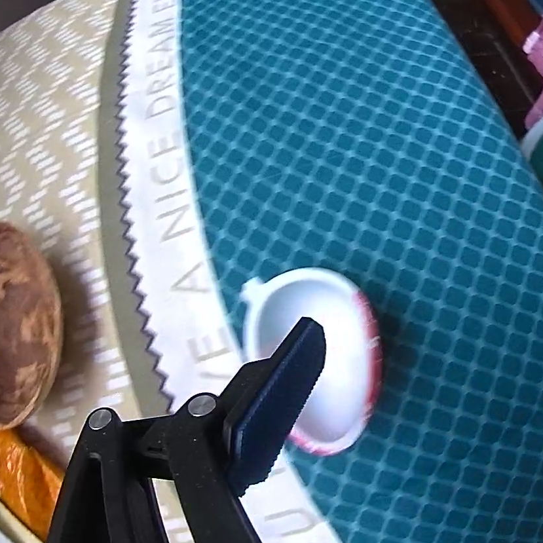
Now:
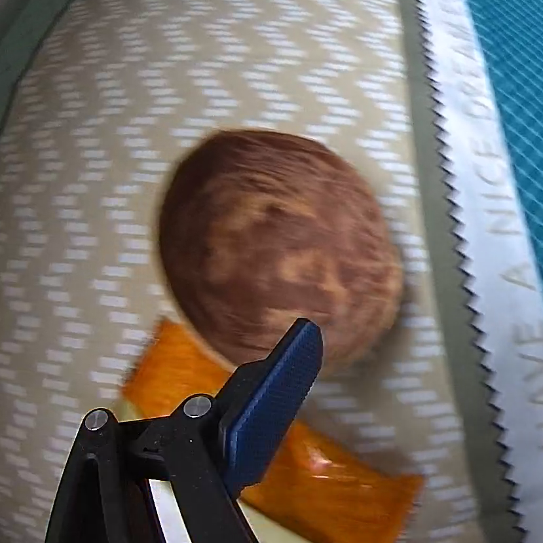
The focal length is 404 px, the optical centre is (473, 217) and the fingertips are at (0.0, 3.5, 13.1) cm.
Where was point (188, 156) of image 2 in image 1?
out of view
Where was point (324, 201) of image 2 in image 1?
[29, 265]
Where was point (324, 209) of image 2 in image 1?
[31, 271]
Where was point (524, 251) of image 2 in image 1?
[196, 249]
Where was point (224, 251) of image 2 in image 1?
out of view
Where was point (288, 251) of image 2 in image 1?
[23, 315]
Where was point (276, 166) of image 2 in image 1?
out of view
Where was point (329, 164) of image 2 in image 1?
[16, 234]
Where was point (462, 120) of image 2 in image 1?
[143, 125]
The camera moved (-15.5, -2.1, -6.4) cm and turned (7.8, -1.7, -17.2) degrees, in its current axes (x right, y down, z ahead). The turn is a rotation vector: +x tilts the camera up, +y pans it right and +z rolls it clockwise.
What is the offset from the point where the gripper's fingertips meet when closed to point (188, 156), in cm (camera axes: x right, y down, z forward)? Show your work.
Match in image 1: out of view, so can't triangulate
Depth ≈ 12.4 cm
Right of the camera ≈ -10.8 cm
Down from the camera ≈ -2.3 cm
Offset = (right, down, depth) - fingertips = (-10.8, -2.3, 12.4) - (0.0, 3.5, 13.1) = (-10.8, -5.8, -0.7) cm
Would the fingertips close on that exact spot? no
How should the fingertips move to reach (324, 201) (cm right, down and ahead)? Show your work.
Match in image 1: (29, 265)
Lens distortion: too large to triangulate
Depth ≈ 17.6 cm
Right of the camera ≈ -6.8 cm
Down from the camera ≈ -0.7 cm
Offset = (right, down, depth) - fingertips = (-6.8, -0.7, 17.6) - (0.0, 3.5, 13.1) = (-6.8, -4.2, 4.5) cm
Would the fingertips close on that exact spot? no
